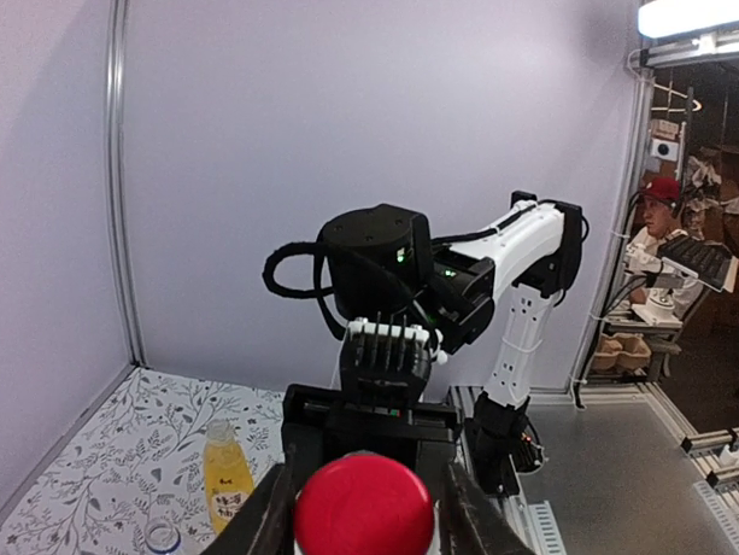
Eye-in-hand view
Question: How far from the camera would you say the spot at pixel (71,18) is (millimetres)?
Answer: 488

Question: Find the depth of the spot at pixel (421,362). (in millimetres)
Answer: 165

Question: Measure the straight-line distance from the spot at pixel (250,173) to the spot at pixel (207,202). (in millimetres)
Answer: 106

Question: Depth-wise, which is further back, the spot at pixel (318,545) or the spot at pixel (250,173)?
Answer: spot at pixel (250,173)

